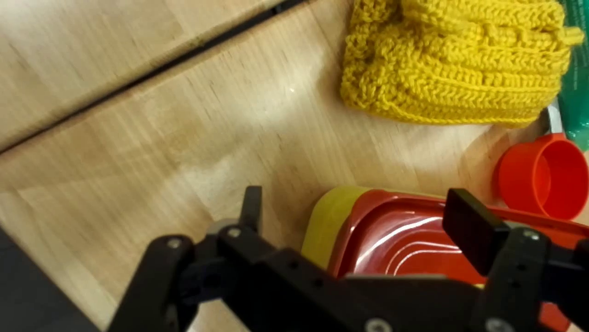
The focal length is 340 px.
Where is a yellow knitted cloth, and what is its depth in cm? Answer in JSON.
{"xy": [460, 69], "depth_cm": 21.4}
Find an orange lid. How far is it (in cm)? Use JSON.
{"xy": [405, 235], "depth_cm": 18.4}
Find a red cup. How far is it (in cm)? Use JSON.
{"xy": [543, 178], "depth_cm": 31.7}
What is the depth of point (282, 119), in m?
0.234
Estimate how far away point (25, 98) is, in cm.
17.8
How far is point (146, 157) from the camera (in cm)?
20.6
